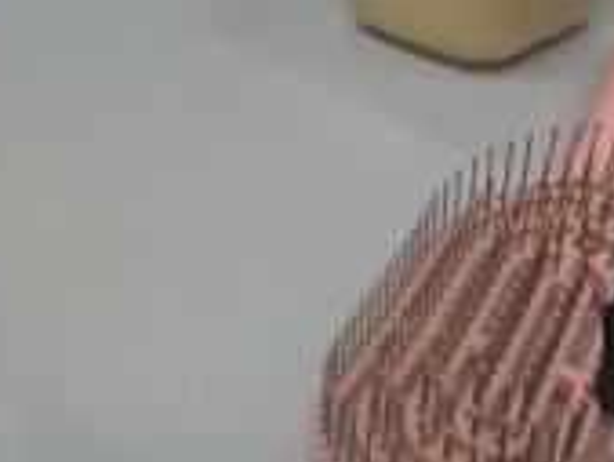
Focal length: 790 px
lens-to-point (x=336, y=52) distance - 332mm
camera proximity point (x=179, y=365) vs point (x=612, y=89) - point (x=179, y=365)
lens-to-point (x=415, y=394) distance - 179mm
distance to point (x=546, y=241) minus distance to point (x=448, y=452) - 45mm
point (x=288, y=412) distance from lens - 184mm
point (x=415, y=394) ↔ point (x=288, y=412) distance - 29mm
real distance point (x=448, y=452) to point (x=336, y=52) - 204mm
